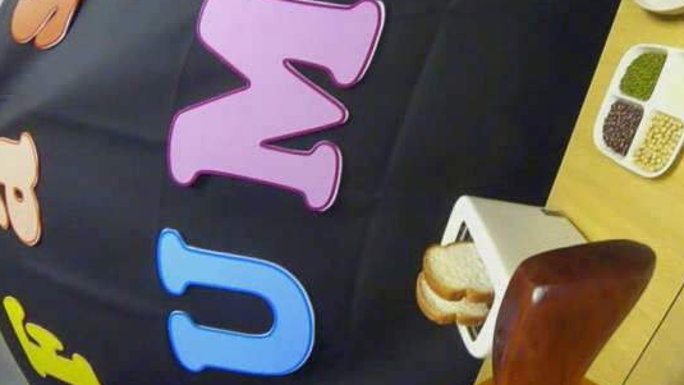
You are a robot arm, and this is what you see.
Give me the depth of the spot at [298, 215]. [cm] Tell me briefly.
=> Seen from the camera, the spot at [298, 215] lies at a depth of 65.2 centimetres.
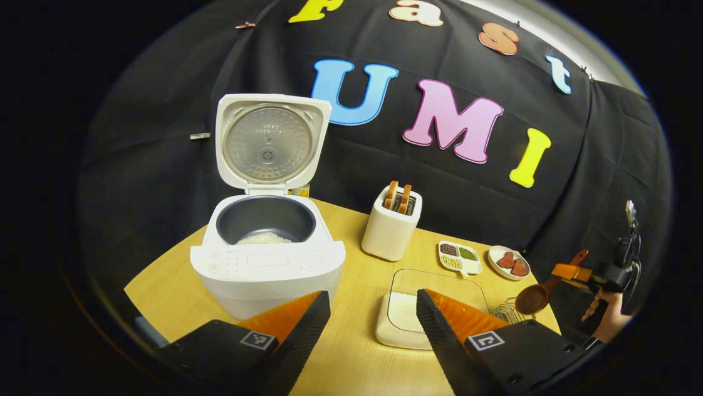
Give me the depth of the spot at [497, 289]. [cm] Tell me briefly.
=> Seen from the camera, the spot at [497, 289] lies at a depth of 43.3 centimetres.
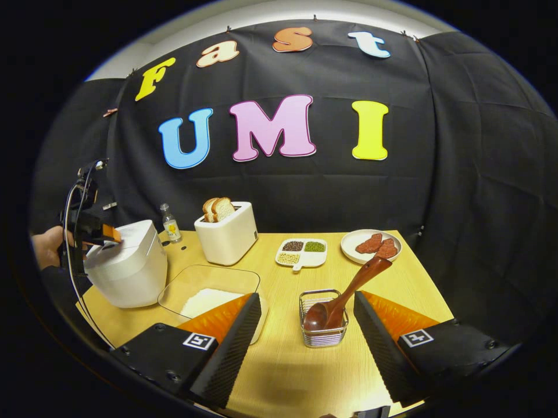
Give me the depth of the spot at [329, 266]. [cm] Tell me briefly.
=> Seen from the camera, the spot at [329, 266] lies at a depth of 48.6 centimetres.
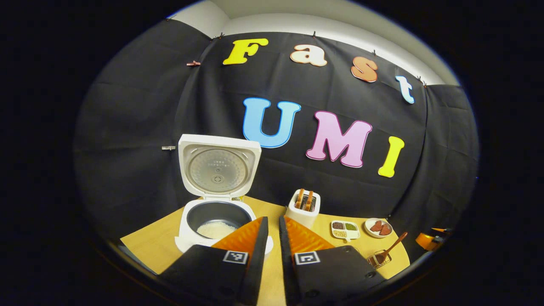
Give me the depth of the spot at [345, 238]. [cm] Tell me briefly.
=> Seen from the camera, the spot at [345, 238] lies at a depth of 44.2 centimetres.
